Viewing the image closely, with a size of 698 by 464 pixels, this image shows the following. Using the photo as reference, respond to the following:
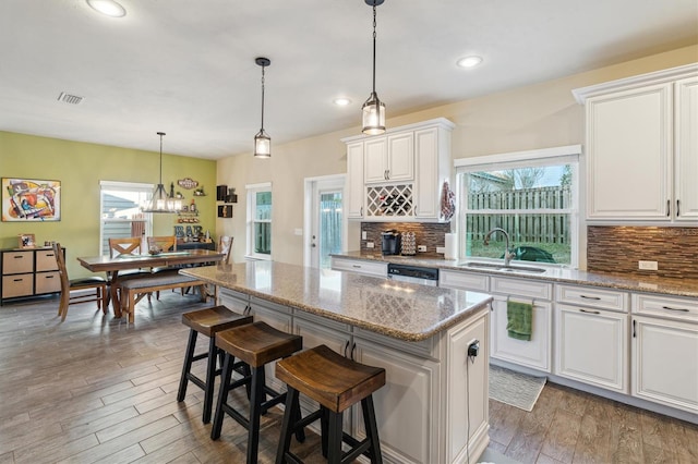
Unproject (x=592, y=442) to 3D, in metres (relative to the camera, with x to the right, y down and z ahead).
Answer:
(1.51, 1.31, 2.10)

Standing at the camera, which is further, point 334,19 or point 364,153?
point 364,153

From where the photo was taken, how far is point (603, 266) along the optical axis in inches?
119

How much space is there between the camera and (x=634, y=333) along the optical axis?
240cm

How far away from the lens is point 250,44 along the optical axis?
2643 millimetres

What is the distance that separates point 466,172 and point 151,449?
3.73 metres

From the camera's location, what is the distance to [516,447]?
81.1 inches

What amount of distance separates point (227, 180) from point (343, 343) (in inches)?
246

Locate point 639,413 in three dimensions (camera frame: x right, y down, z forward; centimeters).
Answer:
(207, 129, 241)

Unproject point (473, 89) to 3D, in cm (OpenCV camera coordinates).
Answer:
(130, -148, 352)

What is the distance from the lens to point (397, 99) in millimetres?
3828

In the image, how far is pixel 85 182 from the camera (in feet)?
19.5

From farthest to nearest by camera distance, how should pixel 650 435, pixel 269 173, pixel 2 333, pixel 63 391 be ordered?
pixel 269 173 → pixel 2 333 → pixel 63 391 → pixel 650 435

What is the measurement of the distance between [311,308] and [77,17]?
8.34ft

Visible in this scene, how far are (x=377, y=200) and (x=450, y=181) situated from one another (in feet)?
3.01

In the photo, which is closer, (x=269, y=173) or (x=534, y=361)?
(x=534, y=361)

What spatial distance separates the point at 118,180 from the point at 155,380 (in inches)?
192

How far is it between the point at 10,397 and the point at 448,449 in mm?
3198

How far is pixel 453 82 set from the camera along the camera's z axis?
3338 millimetres

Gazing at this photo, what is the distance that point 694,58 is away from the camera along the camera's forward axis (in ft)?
8.71

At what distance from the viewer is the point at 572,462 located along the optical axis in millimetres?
1936

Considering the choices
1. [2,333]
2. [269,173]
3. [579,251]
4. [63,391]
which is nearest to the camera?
[63,391]
